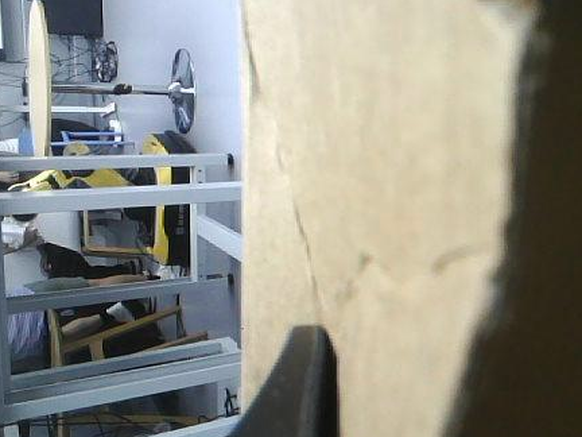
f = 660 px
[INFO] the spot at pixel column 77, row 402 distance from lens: 1050 mm
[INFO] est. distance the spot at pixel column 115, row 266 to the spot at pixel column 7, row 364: 517 mm
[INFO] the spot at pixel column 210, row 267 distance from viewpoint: 1327 mm
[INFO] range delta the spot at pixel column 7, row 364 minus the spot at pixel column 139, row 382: -151 mm
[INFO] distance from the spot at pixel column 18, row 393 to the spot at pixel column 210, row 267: 425 mm
